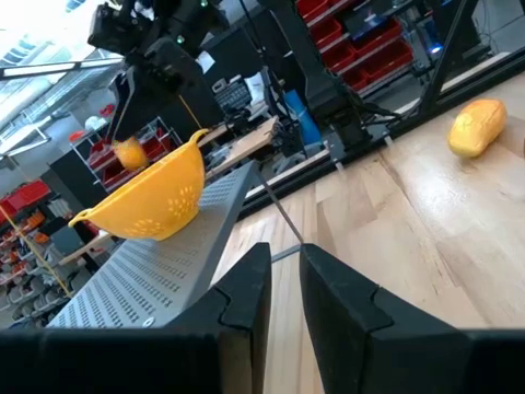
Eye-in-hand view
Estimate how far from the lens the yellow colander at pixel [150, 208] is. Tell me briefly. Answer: Maybe 361 mm.
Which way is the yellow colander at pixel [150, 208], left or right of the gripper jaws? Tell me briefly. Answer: Left, judging by the image.
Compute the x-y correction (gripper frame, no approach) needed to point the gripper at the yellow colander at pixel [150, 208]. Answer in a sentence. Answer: Go 117 mm left and 76 mm down.
